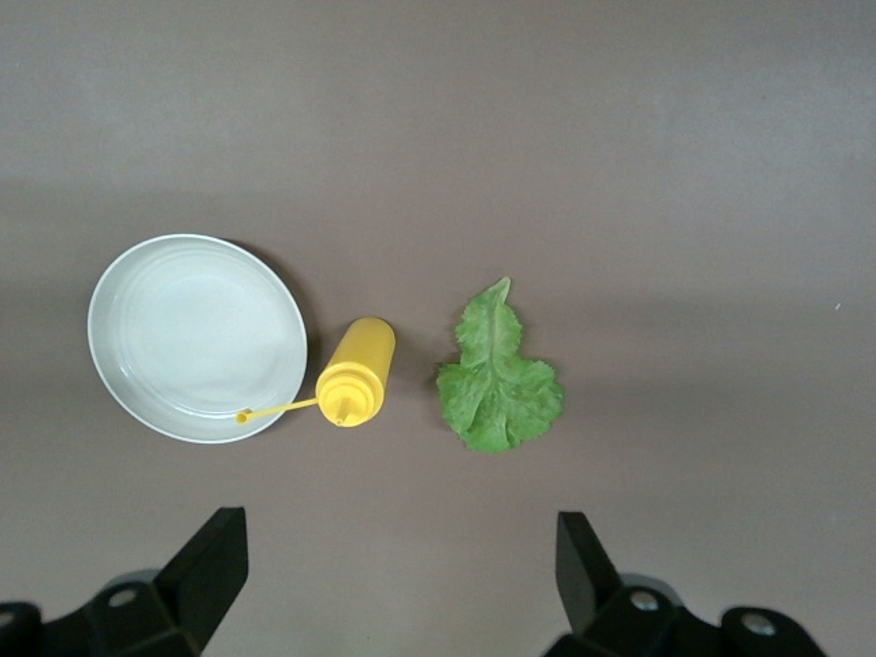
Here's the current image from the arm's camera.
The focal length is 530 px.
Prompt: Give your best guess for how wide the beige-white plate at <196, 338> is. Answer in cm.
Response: 19.9 cm

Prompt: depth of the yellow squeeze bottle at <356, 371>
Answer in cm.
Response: 37.2 cm

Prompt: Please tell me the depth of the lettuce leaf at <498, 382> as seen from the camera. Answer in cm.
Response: 50.2 cm

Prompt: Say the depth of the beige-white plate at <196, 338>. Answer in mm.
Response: 500 mm

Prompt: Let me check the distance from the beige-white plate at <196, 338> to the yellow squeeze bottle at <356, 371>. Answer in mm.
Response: 216 mm

